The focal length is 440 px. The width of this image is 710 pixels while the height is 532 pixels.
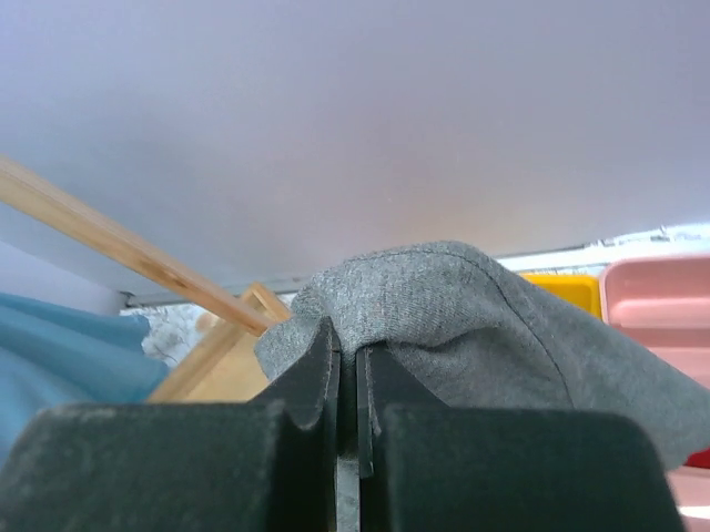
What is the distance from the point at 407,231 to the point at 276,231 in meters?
0.178

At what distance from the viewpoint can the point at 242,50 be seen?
1.155 feet

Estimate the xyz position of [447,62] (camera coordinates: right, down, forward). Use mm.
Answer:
(72, -164, 340)

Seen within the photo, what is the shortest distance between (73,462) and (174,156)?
0.505 m

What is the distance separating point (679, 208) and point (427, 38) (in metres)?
0.339

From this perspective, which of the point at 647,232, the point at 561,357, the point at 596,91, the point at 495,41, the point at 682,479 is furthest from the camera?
the point at 647,232

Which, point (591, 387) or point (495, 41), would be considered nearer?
point (591, 387)

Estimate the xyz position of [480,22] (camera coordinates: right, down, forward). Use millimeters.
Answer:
(90, -177, 308)

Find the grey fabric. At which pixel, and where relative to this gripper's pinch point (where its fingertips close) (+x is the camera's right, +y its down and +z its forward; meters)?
(466, 321), offset (0.034, -0.004, -0.023)

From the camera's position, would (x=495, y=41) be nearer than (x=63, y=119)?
Yes

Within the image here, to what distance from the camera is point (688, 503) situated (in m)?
0.377

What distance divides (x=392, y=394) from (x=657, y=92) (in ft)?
1.261

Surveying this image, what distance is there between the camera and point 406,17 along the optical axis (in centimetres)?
31.2

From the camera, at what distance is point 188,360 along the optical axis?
0.660 meters

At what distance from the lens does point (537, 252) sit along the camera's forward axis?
1.829ft

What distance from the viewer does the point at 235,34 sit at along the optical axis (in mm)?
341

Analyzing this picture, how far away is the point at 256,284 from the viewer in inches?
26.09

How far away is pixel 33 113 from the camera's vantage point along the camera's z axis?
1.454 feet
